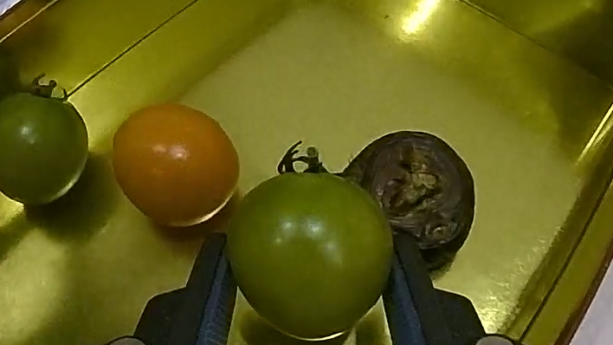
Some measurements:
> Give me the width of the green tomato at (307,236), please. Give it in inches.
roughly 1.3 inches
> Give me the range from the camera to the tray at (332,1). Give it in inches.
roughly 8.6 inches
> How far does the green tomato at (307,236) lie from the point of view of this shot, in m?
roughly 0.098 metres
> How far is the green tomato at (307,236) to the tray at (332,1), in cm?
roughly 13.9 centimetres
